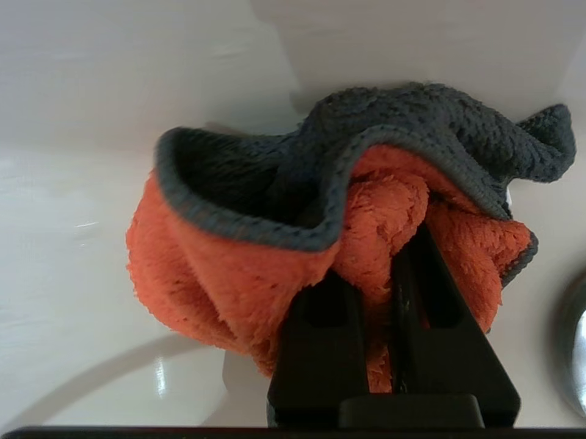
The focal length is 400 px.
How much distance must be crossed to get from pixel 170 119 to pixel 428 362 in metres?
0.101

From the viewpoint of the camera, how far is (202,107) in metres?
0.125

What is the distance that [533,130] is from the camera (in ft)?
0.393

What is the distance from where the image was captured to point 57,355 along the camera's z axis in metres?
0.137

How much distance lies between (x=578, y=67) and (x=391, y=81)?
0.183 ft

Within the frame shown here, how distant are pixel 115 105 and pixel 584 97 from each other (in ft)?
0.470

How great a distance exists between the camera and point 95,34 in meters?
0.112

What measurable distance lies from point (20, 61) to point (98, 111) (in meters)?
0.022

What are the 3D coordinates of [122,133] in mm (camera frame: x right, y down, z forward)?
(-52, -26, 126)

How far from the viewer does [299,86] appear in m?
0.121

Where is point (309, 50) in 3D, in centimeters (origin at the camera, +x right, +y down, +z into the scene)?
(0.5, -4.9, 11.5)

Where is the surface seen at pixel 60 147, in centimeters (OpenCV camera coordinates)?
(-6.9, -2.1, 12.5)

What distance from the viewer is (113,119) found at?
12.5cm

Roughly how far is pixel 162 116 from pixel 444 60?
8.7 centimetres

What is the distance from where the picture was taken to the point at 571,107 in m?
0.117

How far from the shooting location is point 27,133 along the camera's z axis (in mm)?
123

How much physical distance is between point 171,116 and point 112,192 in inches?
1.18

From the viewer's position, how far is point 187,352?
13.8 centimetres
